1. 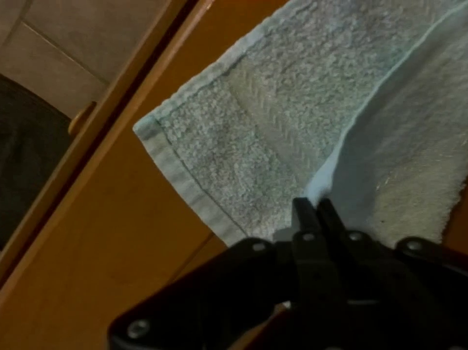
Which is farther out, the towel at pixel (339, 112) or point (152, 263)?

Point (152, 263)

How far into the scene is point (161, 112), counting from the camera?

20.0 centimetres

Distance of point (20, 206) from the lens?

124.3 centimetres

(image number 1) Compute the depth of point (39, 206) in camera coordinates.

35.7 centimetres

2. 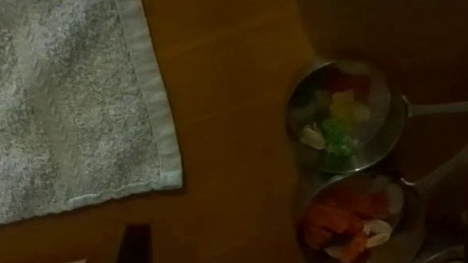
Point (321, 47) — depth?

32.6 centimetres

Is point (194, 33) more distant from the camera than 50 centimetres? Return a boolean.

False

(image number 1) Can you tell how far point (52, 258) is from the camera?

24.3 centimetres

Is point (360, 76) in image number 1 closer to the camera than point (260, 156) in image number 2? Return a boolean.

True

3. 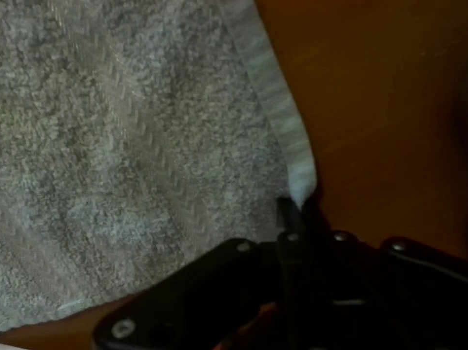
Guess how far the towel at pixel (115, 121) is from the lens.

16.0 centimetres

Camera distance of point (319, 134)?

15.8 centimetres

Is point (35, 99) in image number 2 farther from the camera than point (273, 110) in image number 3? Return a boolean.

True

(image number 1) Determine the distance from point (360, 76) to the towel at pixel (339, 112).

2.1 centimetres

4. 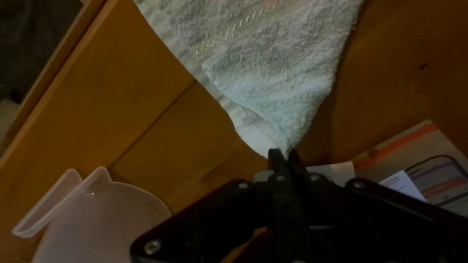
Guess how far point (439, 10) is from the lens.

21.0 centimetres

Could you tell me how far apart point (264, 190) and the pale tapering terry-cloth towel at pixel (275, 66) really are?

11.4 centimetres

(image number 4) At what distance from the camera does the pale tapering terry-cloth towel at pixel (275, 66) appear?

20.7 centimetres

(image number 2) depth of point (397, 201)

34.0 centimetres

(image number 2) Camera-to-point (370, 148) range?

32.5 centimetres

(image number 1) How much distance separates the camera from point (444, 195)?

20.8 centimetres

